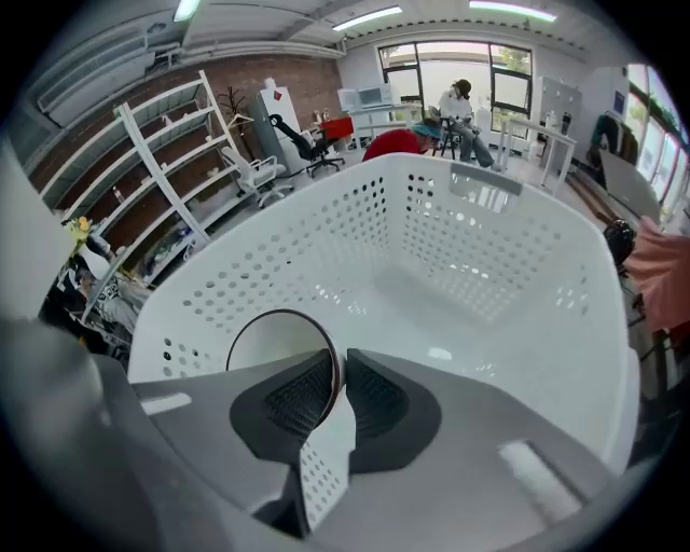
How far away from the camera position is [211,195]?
84.20 inches

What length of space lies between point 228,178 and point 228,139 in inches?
35.57

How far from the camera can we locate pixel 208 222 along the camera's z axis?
6.070 ft

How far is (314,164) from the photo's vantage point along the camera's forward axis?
2432 mm

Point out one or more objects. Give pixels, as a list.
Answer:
- white perforated basket [485,248]

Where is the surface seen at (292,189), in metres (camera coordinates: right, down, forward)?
(-0.732, -1.215, 2.205)

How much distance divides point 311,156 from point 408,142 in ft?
6.12

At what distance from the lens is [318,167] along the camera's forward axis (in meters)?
2.42

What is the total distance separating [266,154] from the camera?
249.8 centimetres

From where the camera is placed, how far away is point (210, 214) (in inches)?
80.40

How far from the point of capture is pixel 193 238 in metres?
1.58

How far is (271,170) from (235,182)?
1.32 meters

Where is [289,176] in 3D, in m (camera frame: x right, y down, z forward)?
(-0.997, -1.799, 2.747)

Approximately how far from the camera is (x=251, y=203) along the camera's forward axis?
7.372 feet

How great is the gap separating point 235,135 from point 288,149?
934 mm
